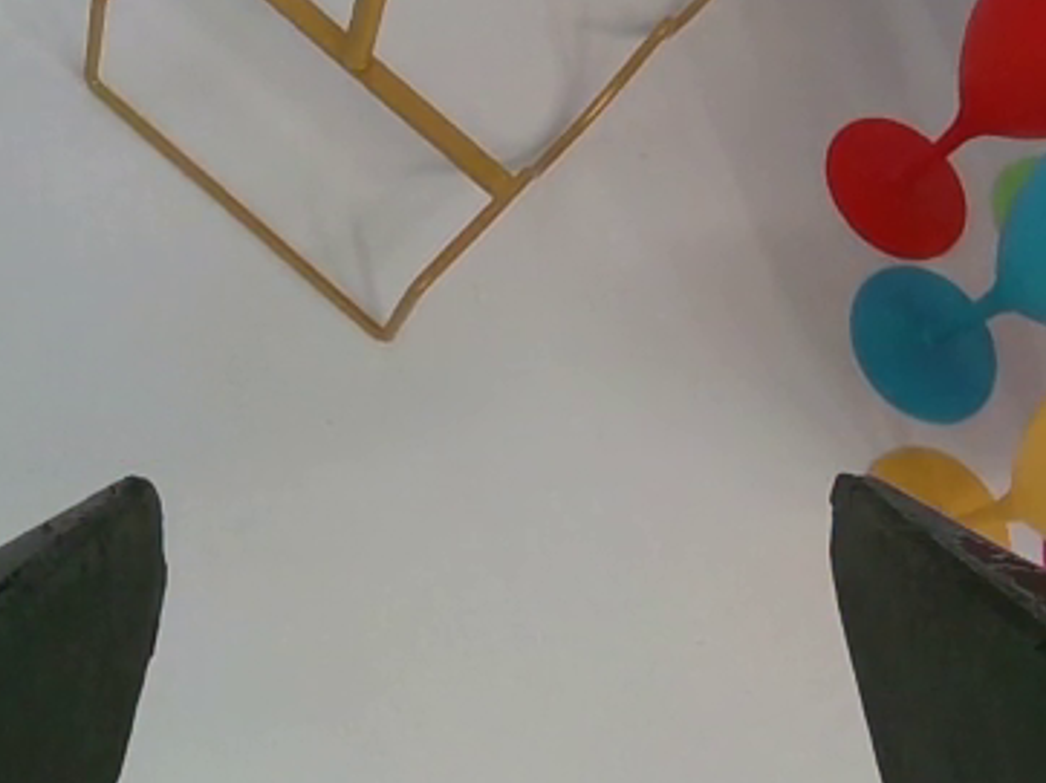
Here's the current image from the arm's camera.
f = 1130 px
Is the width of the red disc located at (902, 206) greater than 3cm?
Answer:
Yes
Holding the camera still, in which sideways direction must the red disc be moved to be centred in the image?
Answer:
left
